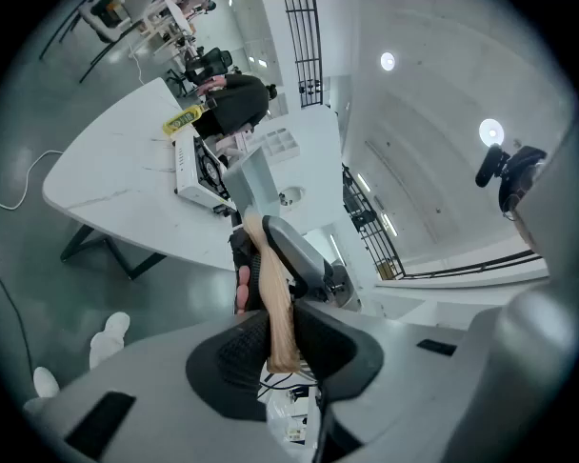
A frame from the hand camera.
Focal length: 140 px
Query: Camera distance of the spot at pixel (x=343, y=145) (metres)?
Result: 5.86
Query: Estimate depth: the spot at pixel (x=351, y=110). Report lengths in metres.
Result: 4.49
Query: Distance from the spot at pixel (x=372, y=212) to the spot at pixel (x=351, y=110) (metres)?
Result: 4.18
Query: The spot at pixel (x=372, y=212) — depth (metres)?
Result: 4.37
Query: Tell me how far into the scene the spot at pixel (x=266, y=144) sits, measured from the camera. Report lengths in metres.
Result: 3.21
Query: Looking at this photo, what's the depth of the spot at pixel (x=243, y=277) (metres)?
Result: 0.14
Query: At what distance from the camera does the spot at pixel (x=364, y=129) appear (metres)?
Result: 4.88
